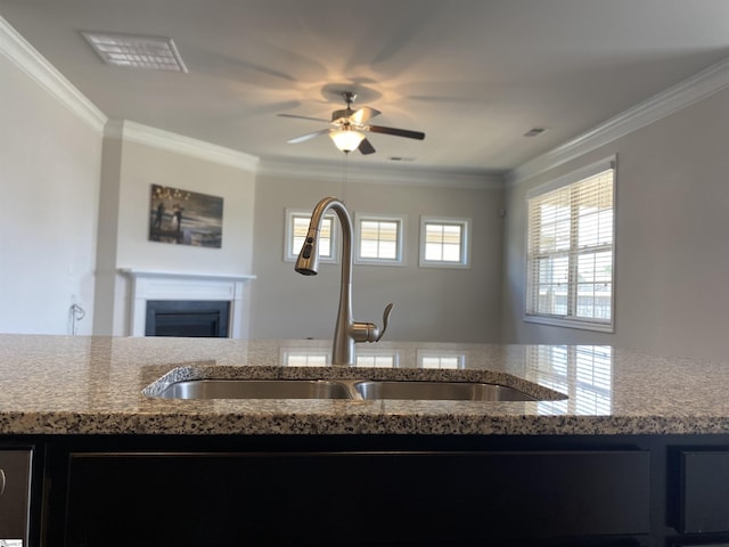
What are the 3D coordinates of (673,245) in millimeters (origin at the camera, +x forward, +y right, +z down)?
(3660, 2253, -203)

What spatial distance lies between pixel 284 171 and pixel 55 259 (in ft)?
9.15

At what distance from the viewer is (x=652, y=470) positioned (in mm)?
760

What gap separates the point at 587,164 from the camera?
4.70 meters

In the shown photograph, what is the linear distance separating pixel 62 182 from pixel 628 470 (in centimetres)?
449

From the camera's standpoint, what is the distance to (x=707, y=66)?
3279 millimetres

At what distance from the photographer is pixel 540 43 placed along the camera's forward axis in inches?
120

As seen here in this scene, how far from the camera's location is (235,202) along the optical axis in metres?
5.83

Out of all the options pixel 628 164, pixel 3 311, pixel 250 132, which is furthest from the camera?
pixel 250 132

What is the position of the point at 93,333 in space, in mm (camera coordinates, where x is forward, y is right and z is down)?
(4789, -2578, 570)

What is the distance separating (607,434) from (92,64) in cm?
399

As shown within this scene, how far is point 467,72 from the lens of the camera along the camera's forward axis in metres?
3.45

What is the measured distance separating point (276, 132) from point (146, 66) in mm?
1553

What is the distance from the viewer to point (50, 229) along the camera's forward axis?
12.9 feet

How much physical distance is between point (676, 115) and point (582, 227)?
4.48ft

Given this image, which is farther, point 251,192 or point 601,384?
point 251,192

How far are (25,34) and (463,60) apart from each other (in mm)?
2784

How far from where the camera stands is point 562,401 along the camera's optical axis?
85 centimetres

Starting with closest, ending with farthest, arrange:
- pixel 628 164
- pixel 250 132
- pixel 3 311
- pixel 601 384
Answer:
pixel 601 384 < pixel 3 311 < pixel 628 164 < pixel 250 132

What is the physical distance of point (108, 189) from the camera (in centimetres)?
482

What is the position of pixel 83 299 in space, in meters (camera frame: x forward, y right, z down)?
(4.60, -2.57, 0.23)

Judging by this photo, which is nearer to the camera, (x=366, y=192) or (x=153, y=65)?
(x=153, y=65)
